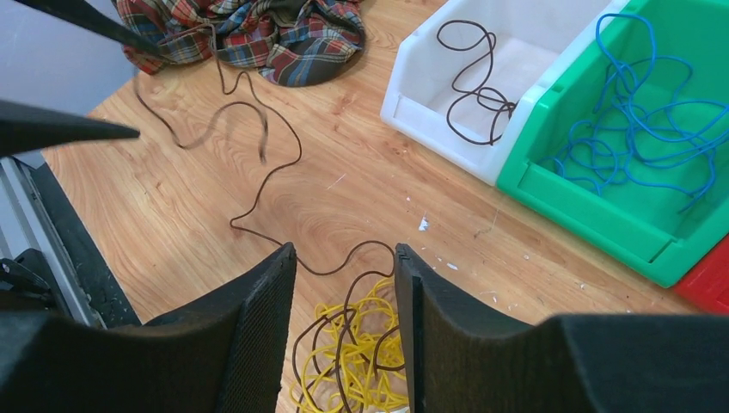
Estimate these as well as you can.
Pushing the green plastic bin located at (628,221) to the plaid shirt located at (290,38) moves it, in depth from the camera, farther
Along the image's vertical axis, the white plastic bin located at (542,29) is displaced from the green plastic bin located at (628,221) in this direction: up.
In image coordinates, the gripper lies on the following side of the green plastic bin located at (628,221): left.
